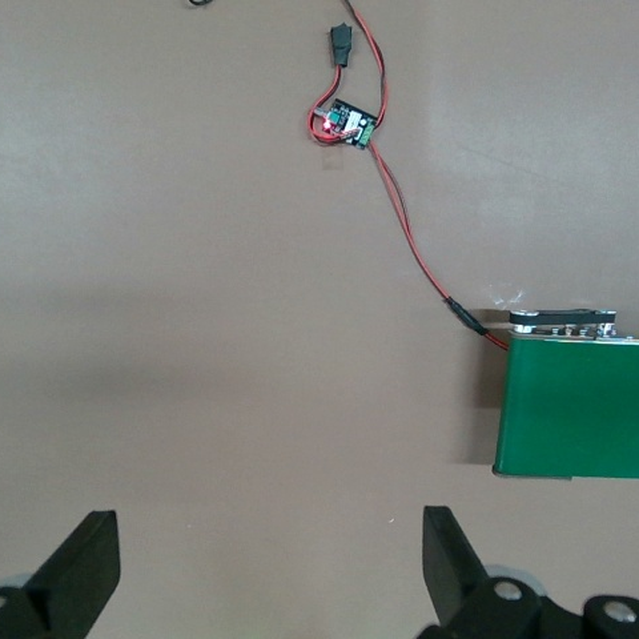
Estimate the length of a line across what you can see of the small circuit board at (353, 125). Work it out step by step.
True size ≈ 4.8 cm
Edge pixels: (328, 114), (370, 134)
Size in pixels = √((370 - 328)² + (134 - 114)²) = 47 px
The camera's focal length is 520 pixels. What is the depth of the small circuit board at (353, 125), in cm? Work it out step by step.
Depth = focal length × true size / size in pixels = 520 × 4.8 / 47 = 53.1 cm
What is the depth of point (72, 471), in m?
0.62
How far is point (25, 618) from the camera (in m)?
0.10
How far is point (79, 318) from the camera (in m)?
0.58
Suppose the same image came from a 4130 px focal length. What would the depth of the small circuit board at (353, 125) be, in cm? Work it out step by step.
Depth = focal length × true size / size in pixels = 4130 × 4.8 / 47 = 421.8 cm
